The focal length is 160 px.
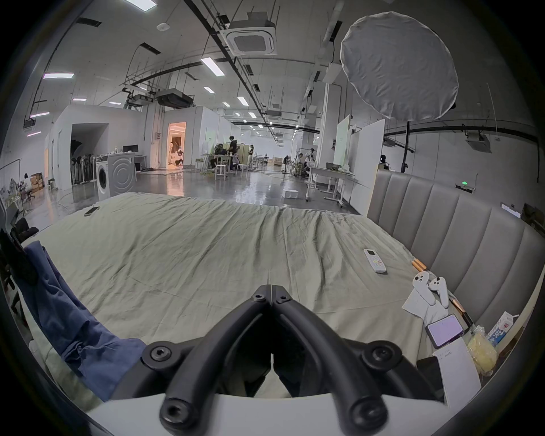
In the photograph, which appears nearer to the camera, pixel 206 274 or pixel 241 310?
pixel 241 310

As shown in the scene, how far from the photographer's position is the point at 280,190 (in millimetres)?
4100

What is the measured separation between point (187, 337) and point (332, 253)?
500 mm

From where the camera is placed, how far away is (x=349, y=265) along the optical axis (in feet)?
1.573

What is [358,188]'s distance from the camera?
2.886 metres

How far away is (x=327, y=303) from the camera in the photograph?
0.333m

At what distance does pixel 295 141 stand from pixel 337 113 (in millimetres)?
2329

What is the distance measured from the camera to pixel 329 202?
346.7 centimetres

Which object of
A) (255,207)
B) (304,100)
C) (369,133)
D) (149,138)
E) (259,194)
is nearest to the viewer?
(255,207)

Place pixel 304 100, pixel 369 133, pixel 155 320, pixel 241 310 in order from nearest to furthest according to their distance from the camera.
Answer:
pixel 241 310 < pixel 155 320 < pixel 369 133 < pixel 304 100

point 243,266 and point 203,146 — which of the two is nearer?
point 243,266

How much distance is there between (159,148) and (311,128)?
710.7cm

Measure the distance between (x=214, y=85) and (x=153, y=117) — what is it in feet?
10.011

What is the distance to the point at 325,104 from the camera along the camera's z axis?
16.039 feet

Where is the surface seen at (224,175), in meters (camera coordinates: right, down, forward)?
(-1.491, -1.299, 4.695)

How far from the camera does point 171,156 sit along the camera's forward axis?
20.620 feet

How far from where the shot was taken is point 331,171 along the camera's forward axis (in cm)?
310.8

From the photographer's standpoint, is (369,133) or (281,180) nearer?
(369,133)

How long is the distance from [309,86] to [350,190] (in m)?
5.089

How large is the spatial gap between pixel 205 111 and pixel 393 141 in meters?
9.839

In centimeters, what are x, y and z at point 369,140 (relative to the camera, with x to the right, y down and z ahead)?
(181.7, -145.7, 245.1)

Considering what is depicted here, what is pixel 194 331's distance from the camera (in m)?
0.226

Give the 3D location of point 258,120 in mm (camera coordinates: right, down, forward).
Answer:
(-672, -4698, 6832)
